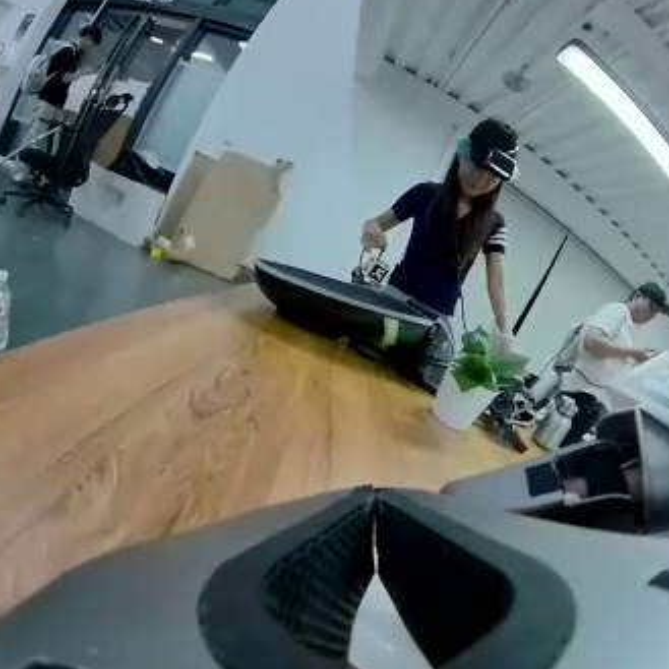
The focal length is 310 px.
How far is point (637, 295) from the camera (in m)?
1.664
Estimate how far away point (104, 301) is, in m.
1.364
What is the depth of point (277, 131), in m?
2.644
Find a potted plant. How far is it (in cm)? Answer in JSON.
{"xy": [480, 369], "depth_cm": 50.6}
